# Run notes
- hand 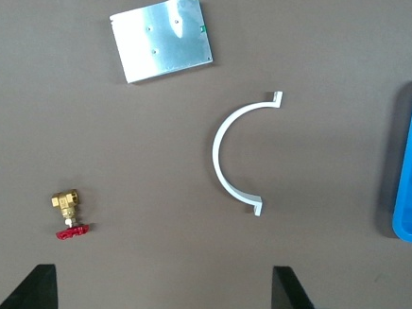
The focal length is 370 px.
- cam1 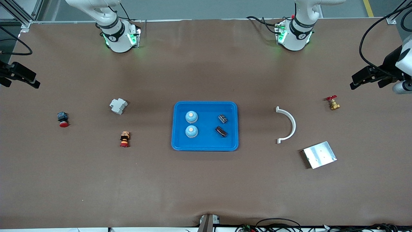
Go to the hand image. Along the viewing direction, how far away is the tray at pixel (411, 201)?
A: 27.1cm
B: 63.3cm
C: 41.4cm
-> B
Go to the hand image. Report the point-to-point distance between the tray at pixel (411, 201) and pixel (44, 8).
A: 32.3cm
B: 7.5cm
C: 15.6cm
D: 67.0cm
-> D
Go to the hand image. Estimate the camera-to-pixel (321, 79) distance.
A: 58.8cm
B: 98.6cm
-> A
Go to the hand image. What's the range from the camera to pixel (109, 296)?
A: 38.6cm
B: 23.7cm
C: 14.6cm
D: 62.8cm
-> D
